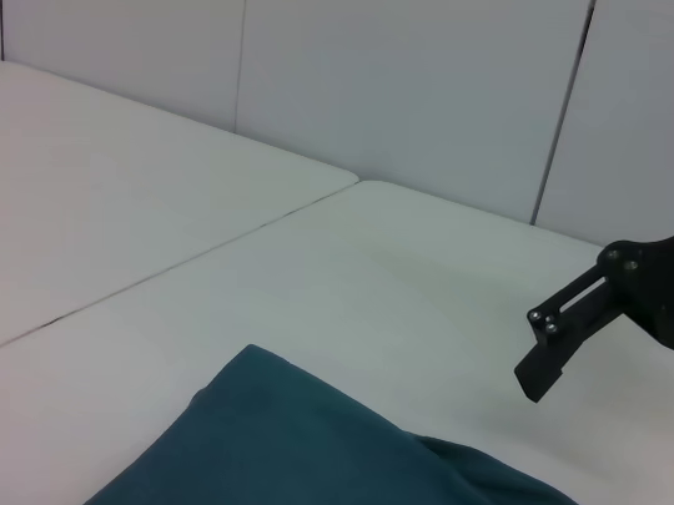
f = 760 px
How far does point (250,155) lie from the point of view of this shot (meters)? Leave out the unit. 0.879
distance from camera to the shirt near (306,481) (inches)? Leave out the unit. 14.9
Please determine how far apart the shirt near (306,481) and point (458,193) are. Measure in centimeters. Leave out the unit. 51.3
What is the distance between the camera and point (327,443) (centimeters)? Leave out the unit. 40.6
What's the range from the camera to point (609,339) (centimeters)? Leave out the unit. 59.2
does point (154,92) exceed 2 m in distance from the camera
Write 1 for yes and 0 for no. 0
